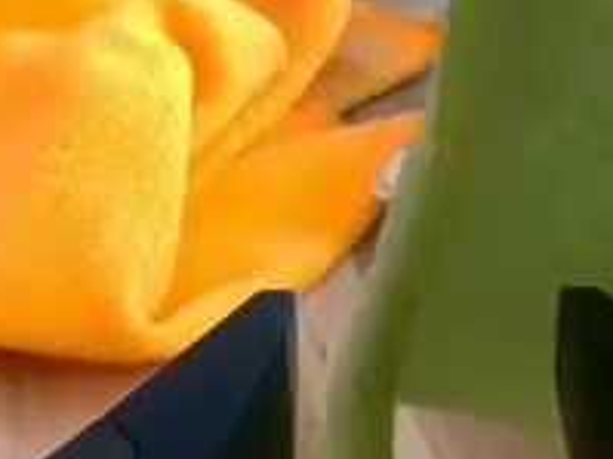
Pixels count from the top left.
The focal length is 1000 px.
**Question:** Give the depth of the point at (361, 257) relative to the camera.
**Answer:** ~0.31m

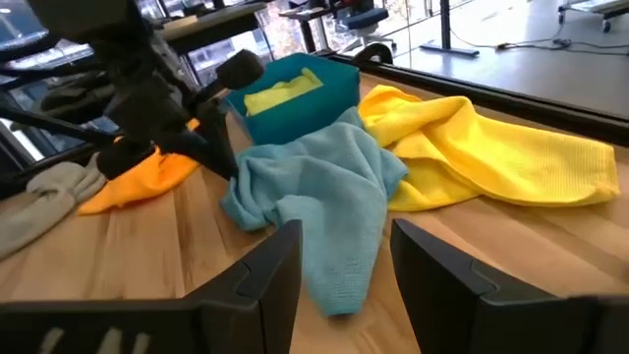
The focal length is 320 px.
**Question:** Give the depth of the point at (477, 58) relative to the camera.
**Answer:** ~2.82m

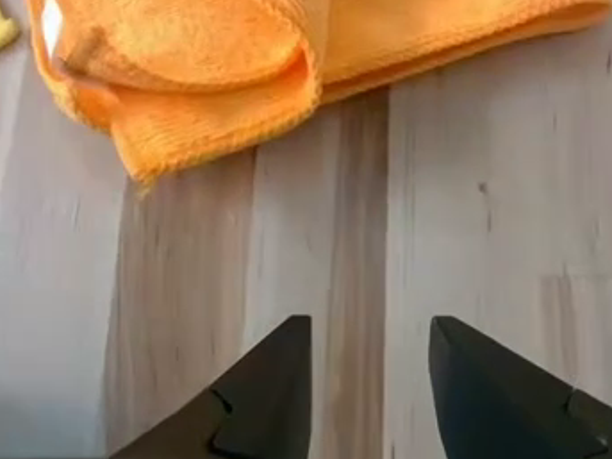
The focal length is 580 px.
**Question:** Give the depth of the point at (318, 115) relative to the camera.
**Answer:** ~0.19m

